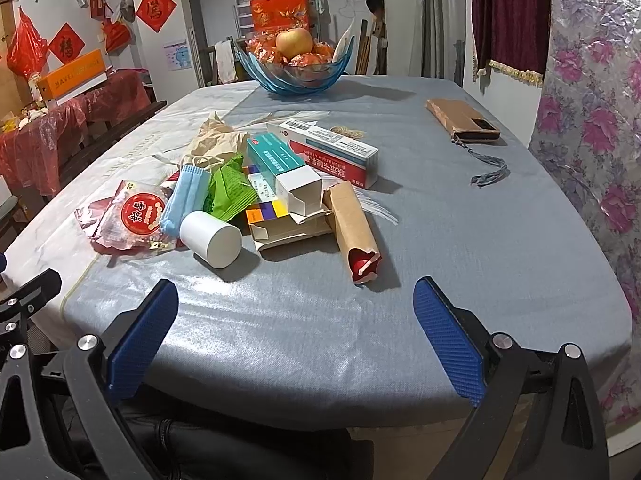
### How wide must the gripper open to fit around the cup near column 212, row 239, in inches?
1.3 in

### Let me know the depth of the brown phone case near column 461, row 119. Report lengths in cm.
39.0 cm from the camera.

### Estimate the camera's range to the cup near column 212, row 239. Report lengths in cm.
Close to 21.4 cm.

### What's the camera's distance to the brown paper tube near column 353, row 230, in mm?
I'd say 211 mm.

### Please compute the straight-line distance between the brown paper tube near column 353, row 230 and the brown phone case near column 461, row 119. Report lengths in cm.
Approximately 31.6 cm.

